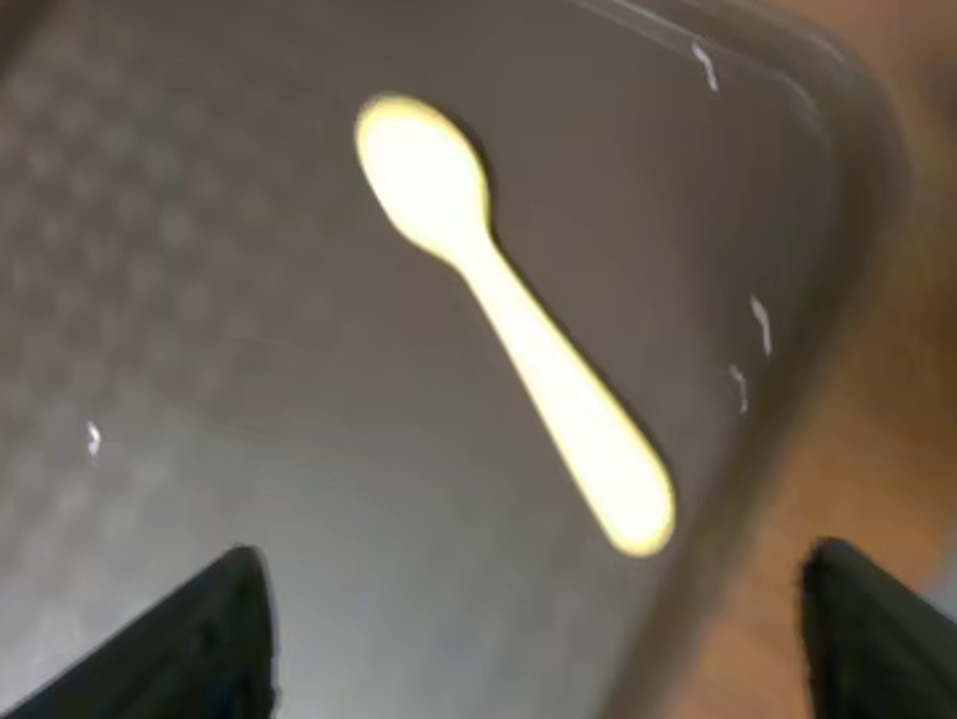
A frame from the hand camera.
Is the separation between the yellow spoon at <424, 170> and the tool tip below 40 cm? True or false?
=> true
